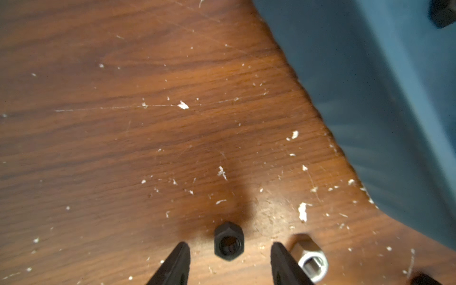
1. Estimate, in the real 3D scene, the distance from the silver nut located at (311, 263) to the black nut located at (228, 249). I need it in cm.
Looks like 6.5 centimeters.
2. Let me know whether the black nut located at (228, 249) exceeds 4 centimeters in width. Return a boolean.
false
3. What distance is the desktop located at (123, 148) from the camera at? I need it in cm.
Its depth is about 10.4 centimeters.
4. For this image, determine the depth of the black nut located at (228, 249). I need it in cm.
That's 11.1 centimeters.
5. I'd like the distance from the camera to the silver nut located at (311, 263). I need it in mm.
Estimated at 120 millimeters.
